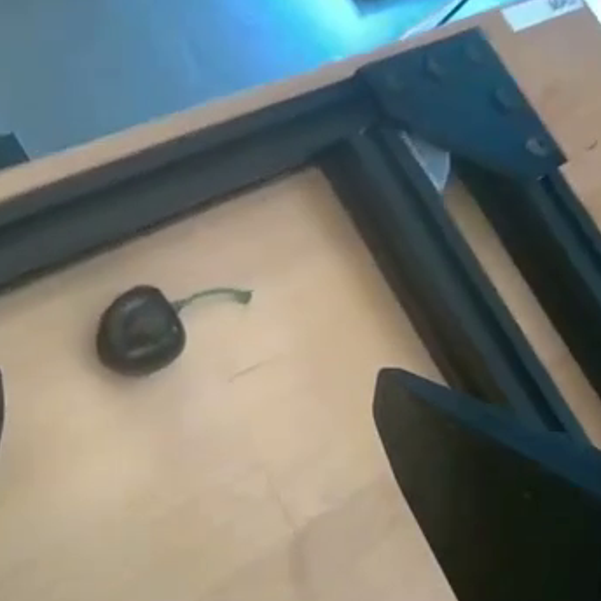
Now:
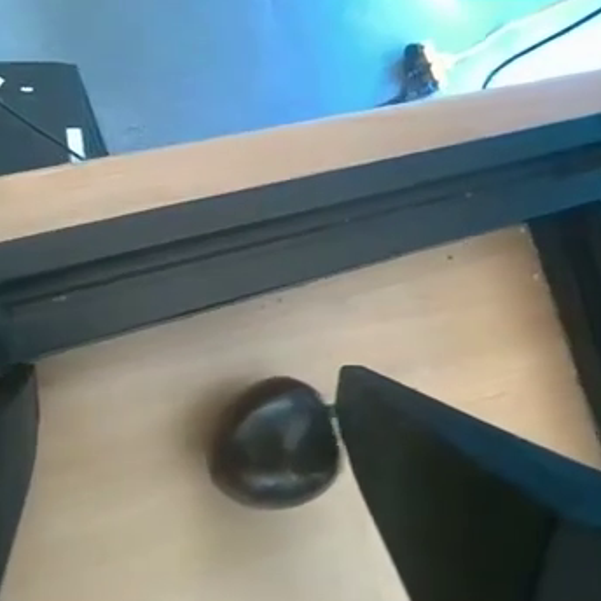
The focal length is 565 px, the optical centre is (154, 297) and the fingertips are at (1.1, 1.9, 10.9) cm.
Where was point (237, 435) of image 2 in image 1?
[109, 326]
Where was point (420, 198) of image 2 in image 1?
[219, 157]
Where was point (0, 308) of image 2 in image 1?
out of view
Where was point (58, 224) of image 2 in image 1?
out of view
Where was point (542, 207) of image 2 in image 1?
[304, 150]
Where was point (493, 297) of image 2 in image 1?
[303, 218]
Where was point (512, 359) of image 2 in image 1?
[322, 257]
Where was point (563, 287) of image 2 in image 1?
[350, 203]
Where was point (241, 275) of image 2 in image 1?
[100, 224]
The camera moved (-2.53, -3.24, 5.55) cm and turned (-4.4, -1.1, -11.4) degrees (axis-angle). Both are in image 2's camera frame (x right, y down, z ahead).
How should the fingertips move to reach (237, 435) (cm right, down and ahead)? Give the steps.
Same point in image 1: (109, 326)
Lens distortion: small
Corrected for the turn = (109, 326) rotated by (4.4, 1.1, 11.4) degrees = (119, 274)
Parallax in y = 274 − 435 = -161 px
Pixels from centre = 274 − 297 = -23 px
Depth = (focal length × move down − pixels from centre × move ahead) ÷ parallax = (565 × (-3.24) − (-23) × 5.55) ÷ (-161) = (-1830.6 − (-127.65)) ÷ (-161) = -1702.95 ÷ (-161) = 10.6 cm
Right of the camera = (x − centre x) × depth ÷ focal length = (237 − 154) × 10.6 ÷ 565 = 1.6 cm
Down from the camera = (y − centre y) × depth ÷ focal length = (435 − 297) × 10.6 ÷ 565 = 2.6 cm
Offset = (right, down, depth) − fingertips = (1.6, 2.6, 10.6) − (1.1, 1.9, 10.9) = (0.5, 0.7, -0.3) cm
Between the fingers? yes
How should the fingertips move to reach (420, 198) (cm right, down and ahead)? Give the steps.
Same point in image 1: (219, 157)
Lens distortion: small
Corrected for the turn = (219, 157) rotated by (4.4, 1.1, 11.4) degrees = (263, 127)
Parallax in x = 263 − 420 = -157 px
Pixels from centre = 263 − 154 = 109 px
Depth = (focal length × move right − pixels from centre × move ahead) ÷ parallax = (565 × (-2.53) − 109 × 5.55) ÷ (-157) = (-1429.45 − 604.95) ÷ (-157) = -2034.4 ÷ (-157) = 13.0 cm
Right of the camera = (x − centre x) × depth ÷ focal length = (420 − 154) × 13.0 ÷ 565 = 6.1 cm
Down from the camera = (y − centre y) × depth ÷ focal length = (198 − 297) × 13.0 ÷ 565 = -2.3 cm
Offset = (right, down, depth) − fingertips = (6.1, -2.3, 13.0) − (1.1, 1.9, 10.9) = (5.0, -4.2, 2.1) cm
Between the fingers? no
